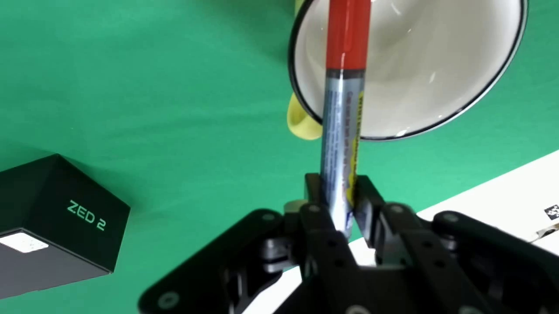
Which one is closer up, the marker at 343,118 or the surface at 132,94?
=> marker at 343,118
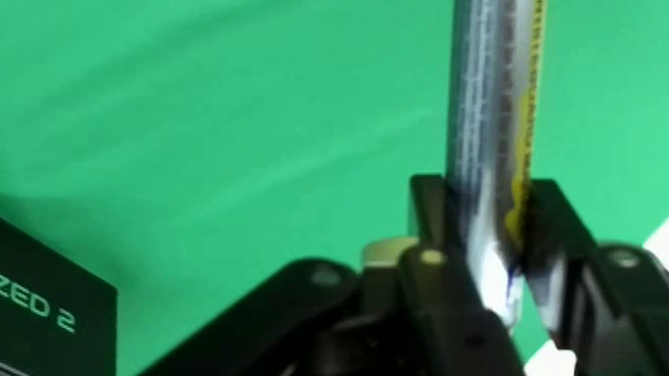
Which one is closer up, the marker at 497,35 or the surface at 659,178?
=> marker at 497,35
